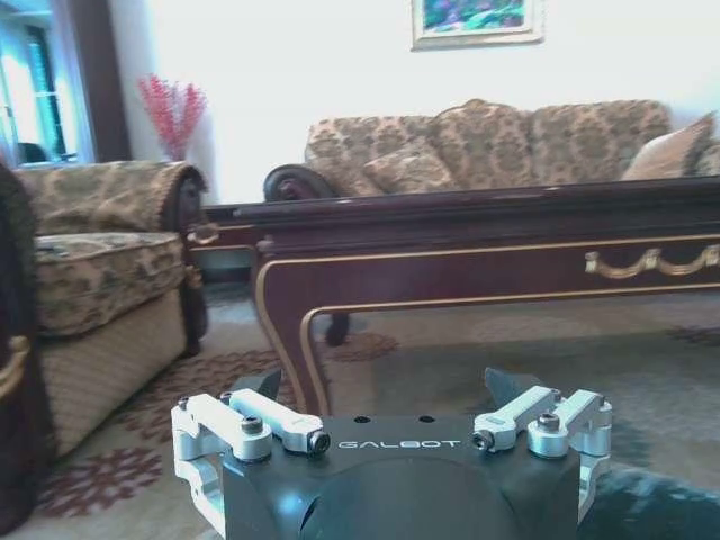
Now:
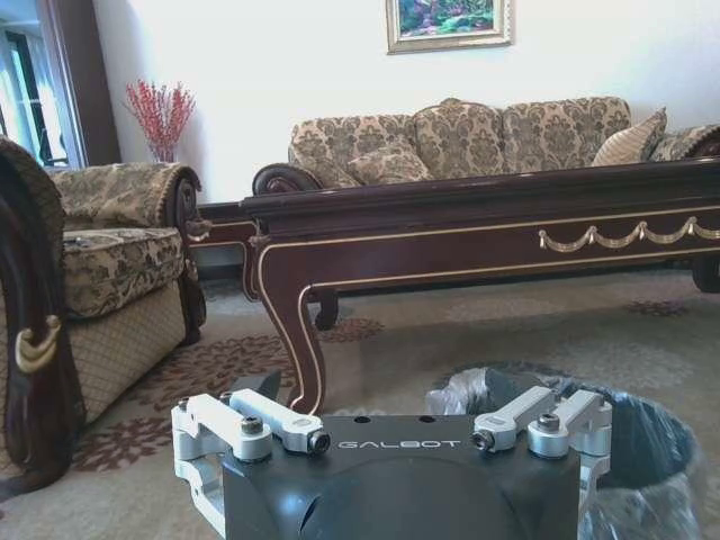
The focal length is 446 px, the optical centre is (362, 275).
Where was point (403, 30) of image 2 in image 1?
[427, 26]
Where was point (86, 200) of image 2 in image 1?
[81, 200]
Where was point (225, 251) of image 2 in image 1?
[235, 253]
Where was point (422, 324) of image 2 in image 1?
[441, 344]
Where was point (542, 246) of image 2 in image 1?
[587, 272]
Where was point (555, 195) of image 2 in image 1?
[609, 211]
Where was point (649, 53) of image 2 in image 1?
[692, 53]
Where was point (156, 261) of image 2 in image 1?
[150, 271]
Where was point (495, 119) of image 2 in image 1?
[523, 122]
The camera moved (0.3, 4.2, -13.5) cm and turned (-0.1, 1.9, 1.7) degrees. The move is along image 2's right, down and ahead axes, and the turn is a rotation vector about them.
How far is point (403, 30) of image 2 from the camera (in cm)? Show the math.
Match in image 1: (427, 26)
Lens distortion: small
Without the rotation = (427, 26) rotated by (0.1, -1.9, -1.7) degrees = (405, 24)
Disparity in y = 24 - 30 = -6 px, too small to triangulate
Estimated depth ~ 279.8 cm
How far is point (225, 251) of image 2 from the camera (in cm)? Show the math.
Match in image 1: (235, 253)
Lens distortion: small
Without the rotation = (235, 253) rotated by (0.1, -1.9, -1.7) degrees = (218, 256)
Disparity in x = 218 - 225 = -7 px, too small to triangulate
Estimated depth ~ 282.8 cm
